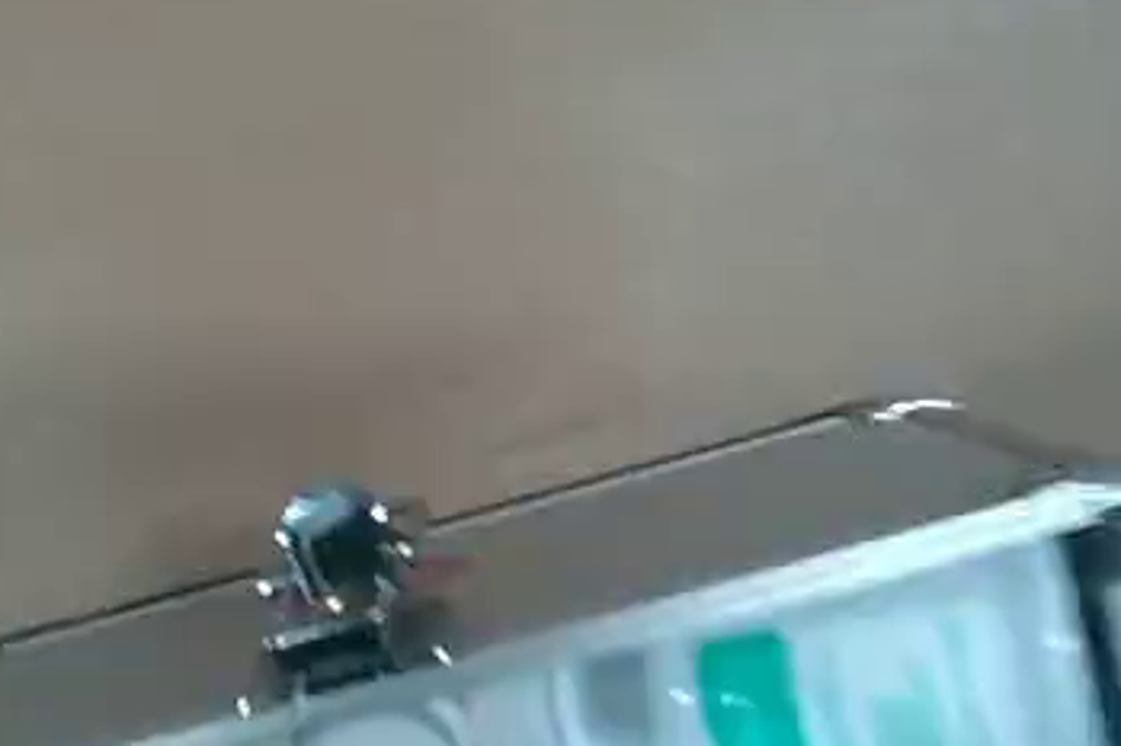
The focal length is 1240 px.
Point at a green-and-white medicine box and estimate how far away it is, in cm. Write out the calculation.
Pixel: (751, 709)
Edges: (653, 722), (1087, 658)
Size in the image = sqrt((1087 - 653)**2 + (722 - 658)**2) = 439 px
True size ~ 6.4 cm
Depth = focal length * true size / size in the image = 1240 * 6.4 / 439 = 18.1 cm
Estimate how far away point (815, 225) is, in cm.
27.7
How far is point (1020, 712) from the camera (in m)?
0.185
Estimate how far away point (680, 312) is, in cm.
28.2
